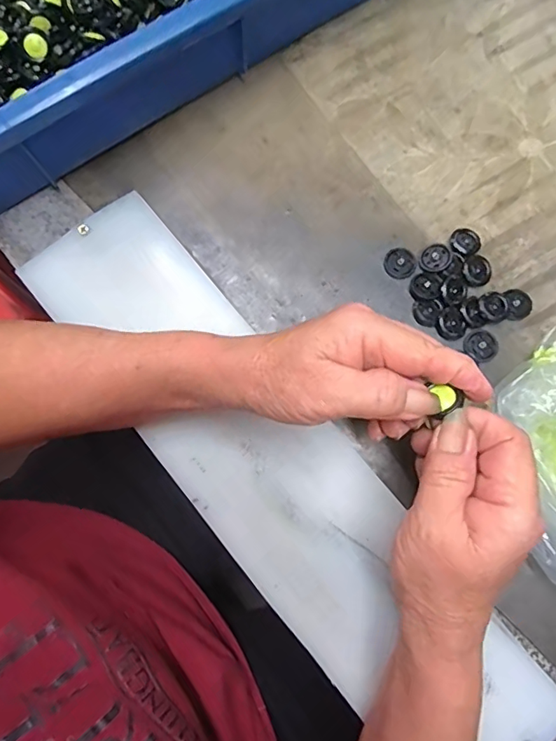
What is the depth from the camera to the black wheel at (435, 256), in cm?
32.4
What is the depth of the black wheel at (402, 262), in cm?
32.5
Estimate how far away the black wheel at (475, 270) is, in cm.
32.4
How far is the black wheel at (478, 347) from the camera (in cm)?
31.6
